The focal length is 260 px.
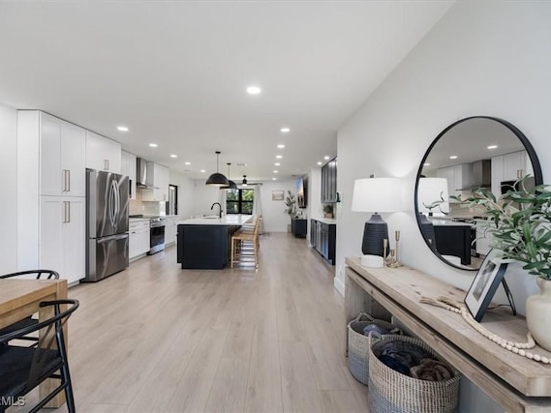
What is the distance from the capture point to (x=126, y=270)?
192 inches

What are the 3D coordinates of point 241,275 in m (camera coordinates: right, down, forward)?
(-0.61, 1.23, 4.64)

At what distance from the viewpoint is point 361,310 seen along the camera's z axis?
2235 mm

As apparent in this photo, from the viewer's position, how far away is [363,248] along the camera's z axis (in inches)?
85.7

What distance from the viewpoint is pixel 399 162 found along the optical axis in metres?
2.17

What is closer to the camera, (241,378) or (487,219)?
(487,219)

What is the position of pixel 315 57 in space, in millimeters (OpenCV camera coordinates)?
(312, -1180, 2067)

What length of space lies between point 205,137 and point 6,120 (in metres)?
2.51

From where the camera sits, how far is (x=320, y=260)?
5997mm

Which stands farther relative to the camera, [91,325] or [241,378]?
[91,325]

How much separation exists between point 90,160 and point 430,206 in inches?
188

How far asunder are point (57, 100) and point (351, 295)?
377 cm

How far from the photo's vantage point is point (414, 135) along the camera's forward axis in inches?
77.2

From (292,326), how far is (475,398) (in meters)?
1.58

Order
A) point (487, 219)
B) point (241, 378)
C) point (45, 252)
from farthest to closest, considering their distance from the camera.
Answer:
1. point (45, 252)
2. point (241, 378)
3. point (487, 219)

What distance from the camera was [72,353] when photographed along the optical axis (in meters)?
2.12

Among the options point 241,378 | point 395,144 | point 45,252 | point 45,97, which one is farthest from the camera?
point 45,252

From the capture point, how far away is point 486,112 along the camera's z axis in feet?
4.40

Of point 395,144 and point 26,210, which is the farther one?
point 26,210

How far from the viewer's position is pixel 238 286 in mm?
3981

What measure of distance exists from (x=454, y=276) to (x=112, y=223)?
4.87 m

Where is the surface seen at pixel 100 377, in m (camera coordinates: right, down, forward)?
(-1.27, 1.24, 1.84)

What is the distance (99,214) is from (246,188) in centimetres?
776
